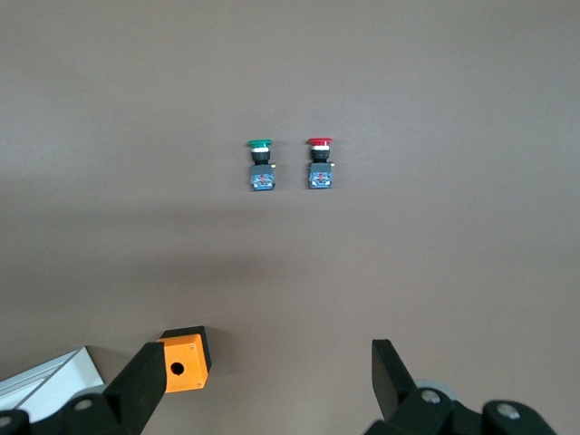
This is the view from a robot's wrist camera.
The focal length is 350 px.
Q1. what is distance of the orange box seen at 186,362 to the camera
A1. 0.554 meters

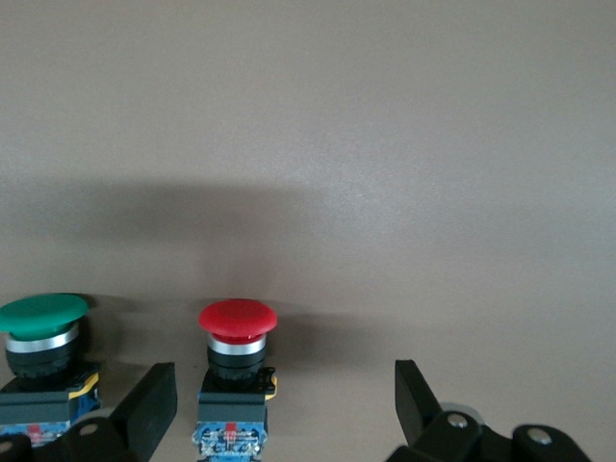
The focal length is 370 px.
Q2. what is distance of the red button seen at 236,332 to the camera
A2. 0.177 meters

